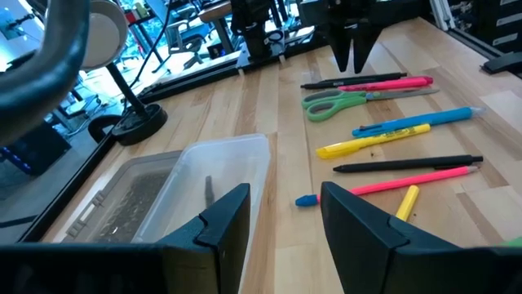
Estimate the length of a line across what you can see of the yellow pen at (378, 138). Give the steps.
Physical size ≈ 13.4 cm
Opposite edges: (318, 155), (429, 125)
Size in the image = √((429 − 318)² + (155 − 125)²) = 115 px
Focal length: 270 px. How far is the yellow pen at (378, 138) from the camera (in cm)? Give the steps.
Depth = focal length × physical size ÷ size in the image = 270 × 13.4 ÷ 115 = 31.5 cm
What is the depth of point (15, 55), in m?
3.248
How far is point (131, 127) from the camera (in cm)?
57.5
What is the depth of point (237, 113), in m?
0.518
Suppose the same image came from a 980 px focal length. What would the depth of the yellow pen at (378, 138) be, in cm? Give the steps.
Depth = focal length × physical size ÷ size in the image = 980 × 13.4 ÷ 115 = 114.2 cm
